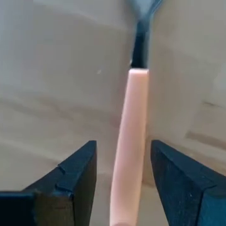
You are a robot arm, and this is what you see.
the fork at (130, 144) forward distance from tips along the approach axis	0.6 in.
